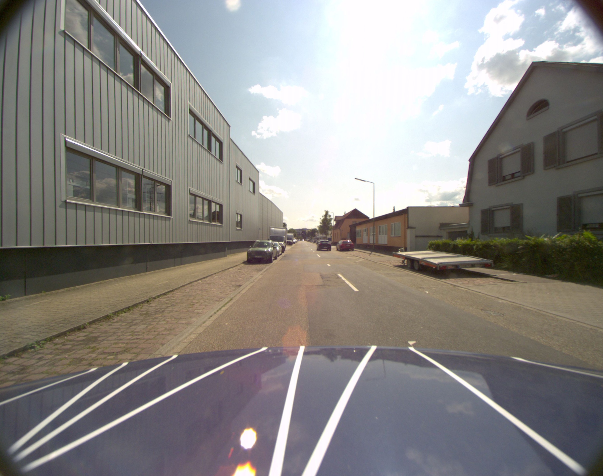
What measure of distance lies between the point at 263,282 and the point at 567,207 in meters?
13.9

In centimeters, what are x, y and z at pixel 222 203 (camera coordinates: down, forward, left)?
(-279, 1622, 615)

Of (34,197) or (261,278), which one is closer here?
(34,197)

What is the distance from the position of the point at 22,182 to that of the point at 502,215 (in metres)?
20.3

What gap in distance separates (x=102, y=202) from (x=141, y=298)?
571 centimetres

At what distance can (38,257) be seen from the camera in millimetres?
5598

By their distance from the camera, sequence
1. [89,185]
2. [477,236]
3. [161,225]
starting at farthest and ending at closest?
[477,236] → [161,225] → [89,185]

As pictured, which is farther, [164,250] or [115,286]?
[164,250]

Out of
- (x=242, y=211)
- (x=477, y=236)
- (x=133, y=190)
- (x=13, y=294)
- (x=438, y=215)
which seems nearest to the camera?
(x=13, y=294)

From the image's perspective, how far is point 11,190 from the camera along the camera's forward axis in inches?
197

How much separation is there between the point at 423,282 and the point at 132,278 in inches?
488

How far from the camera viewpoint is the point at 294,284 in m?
7.99

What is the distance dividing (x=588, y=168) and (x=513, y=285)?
20.0 ft

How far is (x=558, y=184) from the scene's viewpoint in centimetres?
995

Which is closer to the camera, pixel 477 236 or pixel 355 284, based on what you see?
pixel 355 284

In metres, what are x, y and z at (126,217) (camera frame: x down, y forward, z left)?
(-0.86, 8.04, 6.67)

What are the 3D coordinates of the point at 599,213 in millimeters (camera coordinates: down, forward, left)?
(-1114, 8652, -12146)

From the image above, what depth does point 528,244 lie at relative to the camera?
1104 cm

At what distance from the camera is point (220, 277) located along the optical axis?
9.60 m

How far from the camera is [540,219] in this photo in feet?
35.0

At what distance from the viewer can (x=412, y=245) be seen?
17.8 m

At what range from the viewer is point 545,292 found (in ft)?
24.1

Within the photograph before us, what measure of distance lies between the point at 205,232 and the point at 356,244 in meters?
26.6
